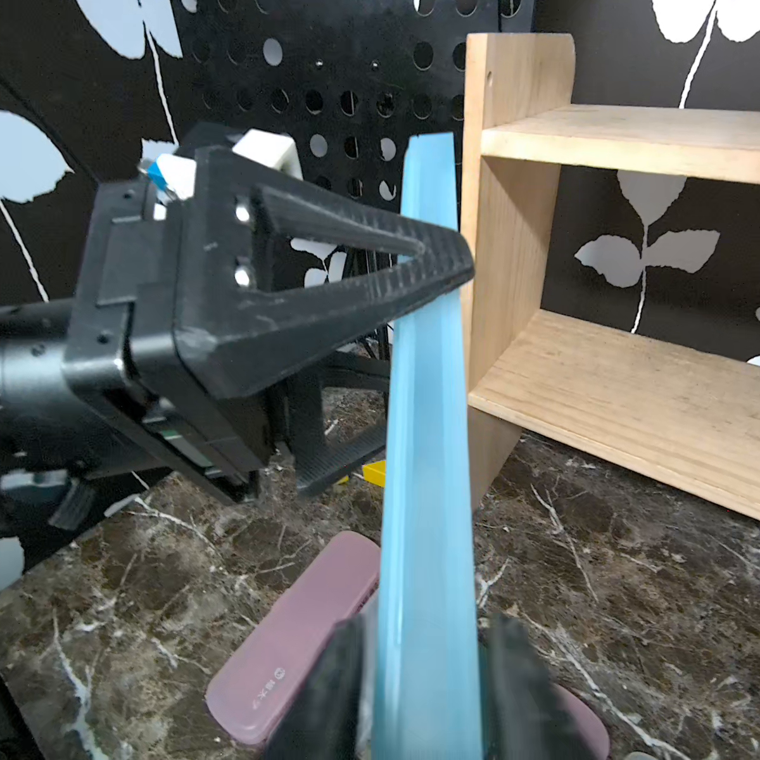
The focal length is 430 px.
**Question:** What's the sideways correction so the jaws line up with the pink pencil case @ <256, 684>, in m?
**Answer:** left 0.029m

